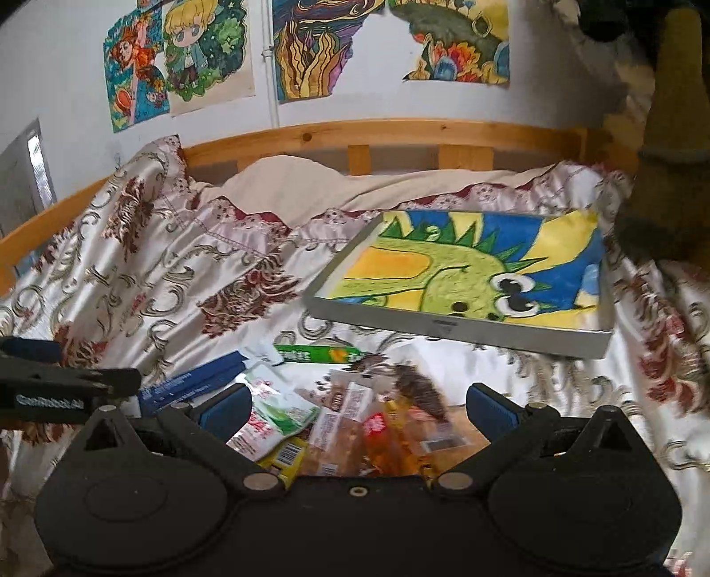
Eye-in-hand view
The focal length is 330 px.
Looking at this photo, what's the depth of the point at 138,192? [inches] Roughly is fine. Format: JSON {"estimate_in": 19}
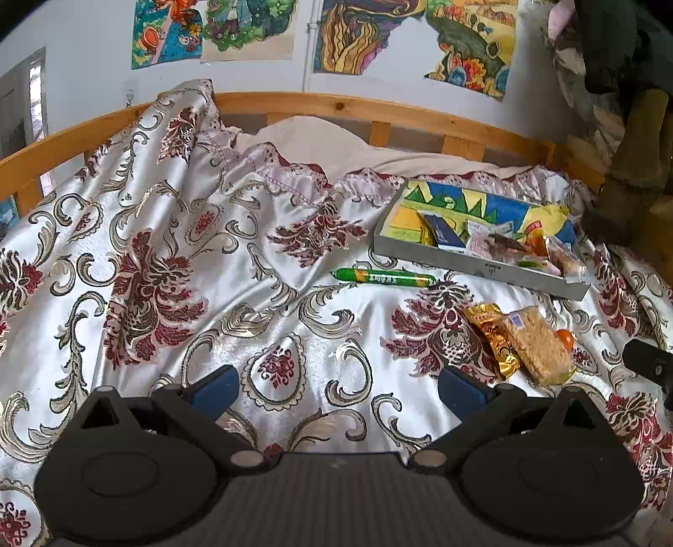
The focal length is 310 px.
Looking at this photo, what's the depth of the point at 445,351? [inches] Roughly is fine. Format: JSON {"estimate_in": 13}
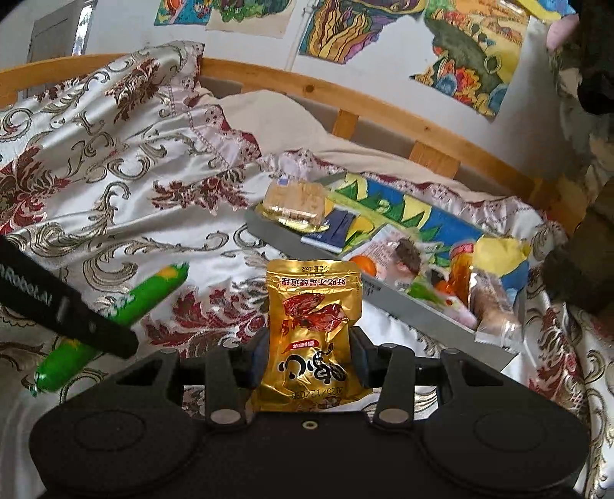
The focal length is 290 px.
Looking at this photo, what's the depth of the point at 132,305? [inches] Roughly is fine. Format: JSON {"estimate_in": 6}
